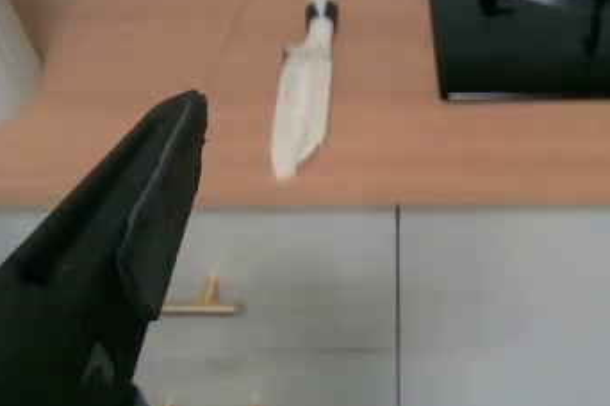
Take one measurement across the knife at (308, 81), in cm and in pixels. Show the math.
True size ≈ 4.6 cm
Opposite edges: (279, 78), (330, 84)
Apparent size = √((330 - 279)² + (84 - 78)²) = 51 px
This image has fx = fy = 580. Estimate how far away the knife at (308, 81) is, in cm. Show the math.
Depth = focal length × true size / apparent size = 580 × 4.6 / 51 = 52.3 cm
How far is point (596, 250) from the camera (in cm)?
50.1
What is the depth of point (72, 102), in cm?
49.3
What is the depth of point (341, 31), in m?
0.585
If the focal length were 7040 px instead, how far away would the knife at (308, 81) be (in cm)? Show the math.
Depth = focal length × true size / apparent size = 7040 × 4.6 / 51 = 635.0 cm
